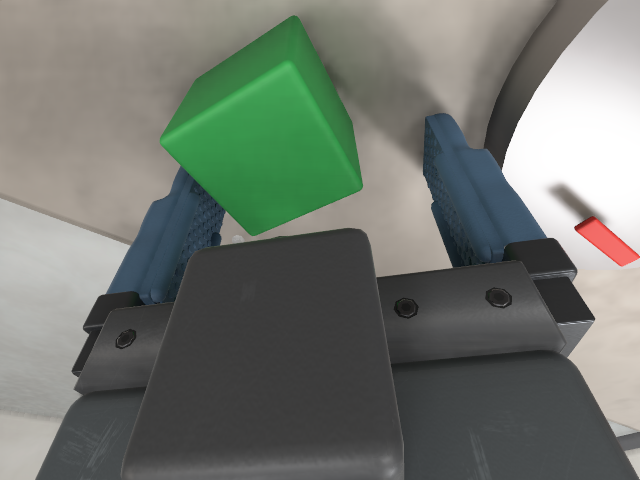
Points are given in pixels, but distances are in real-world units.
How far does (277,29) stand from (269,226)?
0.063 m

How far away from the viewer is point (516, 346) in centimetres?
6.0

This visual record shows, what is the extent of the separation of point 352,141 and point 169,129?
2.33 inches

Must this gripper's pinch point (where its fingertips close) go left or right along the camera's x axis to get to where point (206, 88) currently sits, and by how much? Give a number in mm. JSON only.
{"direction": "left", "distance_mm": 34}

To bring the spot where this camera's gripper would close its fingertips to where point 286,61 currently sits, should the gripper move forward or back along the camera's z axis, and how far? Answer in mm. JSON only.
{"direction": "back", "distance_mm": 72}

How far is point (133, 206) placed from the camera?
0.560 ft

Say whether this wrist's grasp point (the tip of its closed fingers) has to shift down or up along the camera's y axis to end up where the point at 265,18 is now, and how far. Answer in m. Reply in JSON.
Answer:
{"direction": "up", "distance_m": 0.039}

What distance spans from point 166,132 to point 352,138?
0.202 feet

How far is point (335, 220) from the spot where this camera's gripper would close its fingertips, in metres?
0.036

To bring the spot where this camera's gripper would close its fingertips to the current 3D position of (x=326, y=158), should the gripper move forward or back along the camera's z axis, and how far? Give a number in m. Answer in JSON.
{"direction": "back", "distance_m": 0.053}

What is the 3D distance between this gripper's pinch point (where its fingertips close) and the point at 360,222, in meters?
0.043

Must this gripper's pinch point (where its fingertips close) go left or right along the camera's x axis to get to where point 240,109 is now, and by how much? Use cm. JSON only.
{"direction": "left", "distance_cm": 1.9}

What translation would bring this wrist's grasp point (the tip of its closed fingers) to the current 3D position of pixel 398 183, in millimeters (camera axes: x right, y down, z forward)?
(39, 8, 9)

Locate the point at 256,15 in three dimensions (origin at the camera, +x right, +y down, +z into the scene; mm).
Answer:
(-21, -74, 113)

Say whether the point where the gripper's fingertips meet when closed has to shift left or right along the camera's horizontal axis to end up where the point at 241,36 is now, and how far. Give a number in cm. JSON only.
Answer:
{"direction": "left", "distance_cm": 2.5}

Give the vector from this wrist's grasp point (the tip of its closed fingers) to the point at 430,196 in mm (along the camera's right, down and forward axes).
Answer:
(56, 13, 15)

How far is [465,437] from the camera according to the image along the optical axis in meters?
0.051

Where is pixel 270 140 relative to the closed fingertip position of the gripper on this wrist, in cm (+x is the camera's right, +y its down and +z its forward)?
(-1.2, 0.7, -5.8)

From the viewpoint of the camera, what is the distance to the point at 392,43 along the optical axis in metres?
0.120

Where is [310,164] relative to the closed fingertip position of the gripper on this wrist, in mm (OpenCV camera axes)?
(-1, 12, -52)
